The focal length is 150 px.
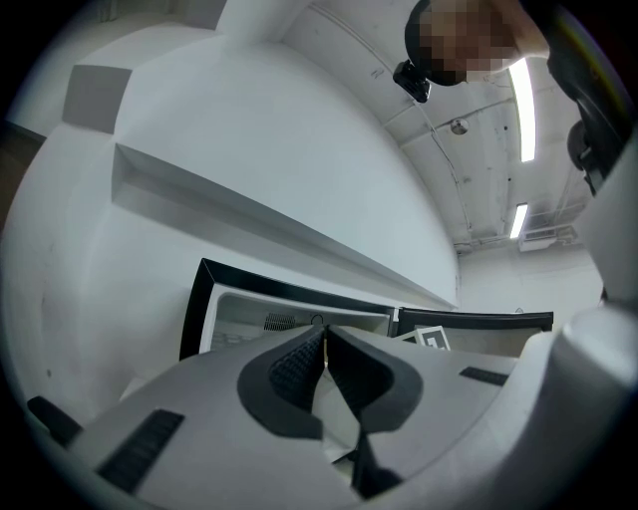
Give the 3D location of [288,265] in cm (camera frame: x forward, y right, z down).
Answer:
(68.6, -15.0, 5.5)

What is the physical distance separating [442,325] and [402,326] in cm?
9.3

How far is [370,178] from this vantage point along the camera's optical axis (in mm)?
915

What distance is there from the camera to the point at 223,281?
0.500 ft

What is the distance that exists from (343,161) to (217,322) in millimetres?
905

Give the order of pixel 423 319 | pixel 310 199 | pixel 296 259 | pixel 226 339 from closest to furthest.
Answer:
pixel 226 339 < pixel 423 319 < pixel 310 199 < pixel 296 259

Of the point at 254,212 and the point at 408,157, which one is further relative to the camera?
the point at 408,157

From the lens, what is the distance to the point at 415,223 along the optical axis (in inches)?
52.22

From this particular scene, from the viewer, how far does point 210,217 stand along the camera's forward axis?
0.502 metres

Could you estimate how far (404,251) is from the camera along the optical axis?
3.541ft

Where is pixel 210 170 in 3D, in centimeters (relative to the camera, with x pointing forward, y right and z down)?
(37.6, -34.6, -26.1)

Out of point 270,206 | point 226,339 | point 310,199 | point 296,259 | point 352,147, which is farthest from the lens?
point 352,147

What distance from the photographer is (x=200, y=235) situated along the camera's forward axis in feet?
1.556

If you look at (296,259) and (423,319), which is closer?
(423,319)

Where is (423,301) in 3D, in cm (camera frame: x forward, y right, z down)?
(164.4, 129.0, 60.5)

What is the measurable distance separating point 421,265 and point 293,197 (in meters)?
1.357

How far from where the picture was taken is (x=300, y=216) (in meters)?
0.559

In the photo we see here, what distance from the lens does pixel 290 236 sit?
0.707 m

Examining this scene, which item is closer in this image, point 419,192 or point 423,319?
point 423,319

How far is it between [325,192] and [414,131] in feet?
5.354

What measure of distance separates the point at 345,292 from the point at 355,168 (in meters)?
0.752

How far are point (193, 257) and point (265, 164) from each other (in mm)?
431

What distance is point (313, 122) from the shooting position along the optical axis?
0.673 meters
